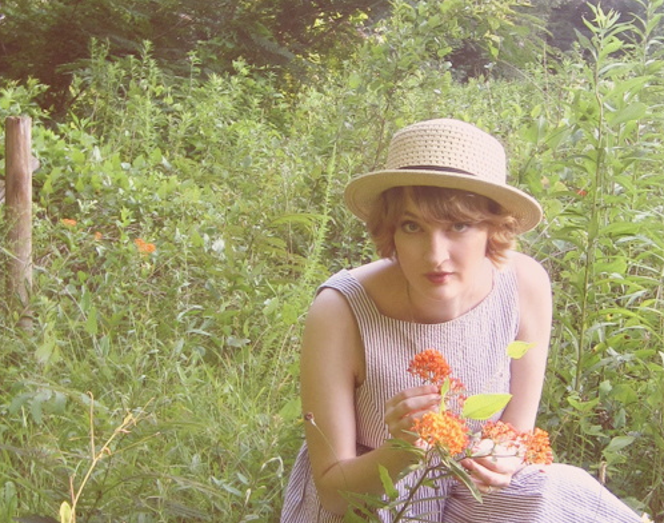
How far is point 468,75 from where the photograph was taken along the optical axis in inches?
516

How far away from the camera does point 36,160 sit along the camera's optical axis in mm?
3554

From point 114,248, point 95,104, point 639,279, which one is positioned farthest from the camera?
point 95,104

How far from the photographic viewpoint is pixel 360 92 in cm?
399

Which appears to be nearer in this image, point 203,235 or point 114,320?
point 114,320

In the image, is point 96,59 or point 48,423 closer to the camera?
point 48,423

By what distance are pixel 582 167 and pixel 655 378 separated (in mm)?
673

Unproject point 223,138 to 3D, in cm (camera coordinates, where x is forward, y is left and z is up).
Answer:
(488, 68, 78)

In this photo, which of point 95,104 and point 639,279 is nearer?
point 639,279

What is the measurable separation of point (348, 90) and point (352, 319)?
278cm

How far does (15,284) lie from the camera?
3.03 metres

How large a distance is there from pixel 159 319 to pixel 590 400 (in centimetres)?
168

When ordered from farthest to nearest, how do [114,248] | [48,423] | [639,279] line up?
1. [114,248]
2. [48,423]
3. [639,279]

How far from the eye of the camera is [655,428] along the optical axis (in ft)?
7.07

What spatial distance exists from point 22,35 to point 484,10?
4030 millimetres

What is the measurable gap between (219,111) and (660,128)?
2832 millimetres

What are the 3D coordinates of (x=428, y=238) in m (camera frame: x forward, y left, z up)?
(1.64, -0.21, 0.05)

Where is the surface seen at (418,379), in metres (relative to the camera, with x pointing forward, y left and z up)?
(1.80, -0.20, -0.28)

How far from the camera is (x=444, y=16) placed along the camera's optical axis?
371cm

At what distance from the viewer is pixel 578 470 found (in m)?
1.91

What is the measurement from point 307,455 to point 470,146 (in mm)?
956

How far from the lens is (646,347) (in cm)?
247

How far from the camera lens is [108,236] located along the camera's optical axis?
12.4 feet
